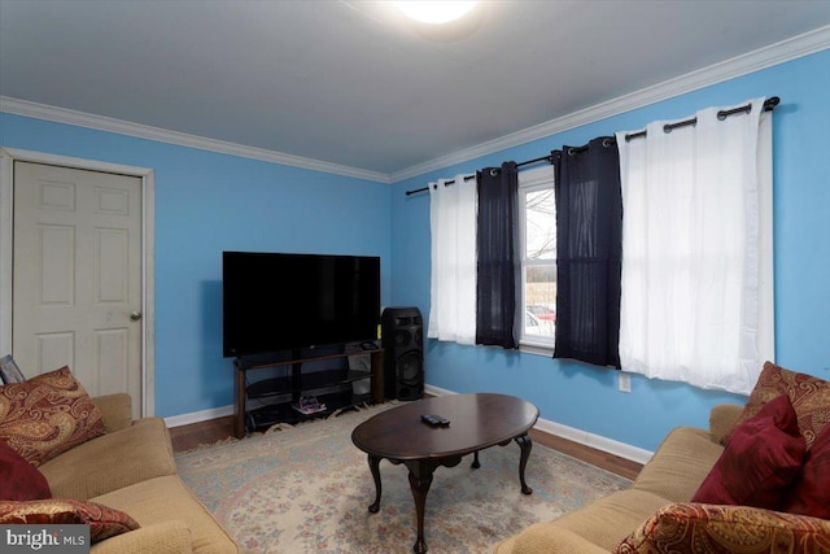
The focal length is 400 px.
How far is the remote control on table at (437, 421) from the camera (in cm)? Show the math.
Opposite edges: (420, 418), (450, 423)
True size ≈ 16.3 cm
Apparent size = √((450 - 420)² + (423 - 418)²) = 30 px
Distance = focal length · true size / apparent size = 400 · 16.3 / 30 = 217.3 cm
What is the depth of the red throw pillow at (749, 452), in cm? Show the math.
Opposite edges: (786, 395), (722, 505)
True size ≈ 32.5 cm
Apparent size = √((786 - 722)² + (505 - 395)²) = 127 px
Distance = focal length · true size / apparent size = 400 · 32.5 / 127 = 102.4 cm
